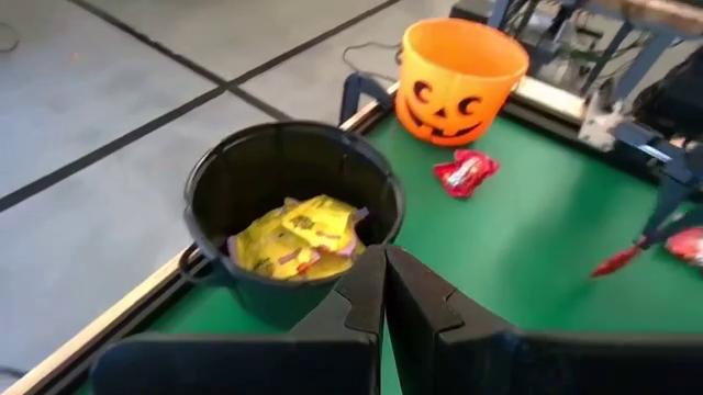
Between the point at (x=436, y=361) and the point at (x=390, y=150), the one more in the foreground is the point at (x=436, y=361).
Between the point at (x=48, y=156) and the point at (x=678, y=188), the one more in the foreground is the point at (x=678, y=188).
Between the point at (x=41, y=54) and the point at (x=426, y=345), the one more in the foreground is the point at (x=426, y=345).
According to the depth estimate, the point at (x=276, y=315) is 29.9 cm from the camera.
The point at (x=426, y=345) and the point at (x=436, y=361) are 0.5 cm apart.
